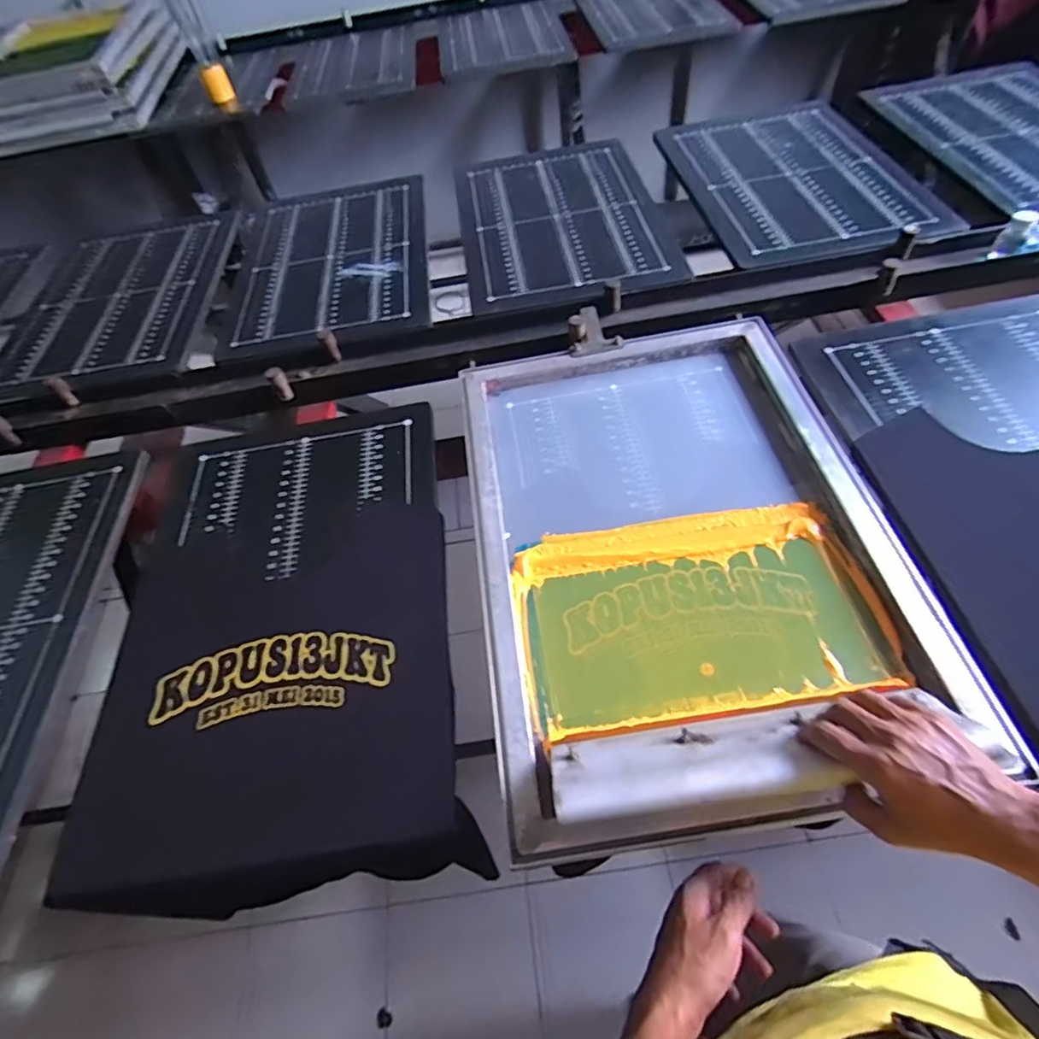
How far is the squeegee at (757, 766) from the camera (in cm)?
48.9
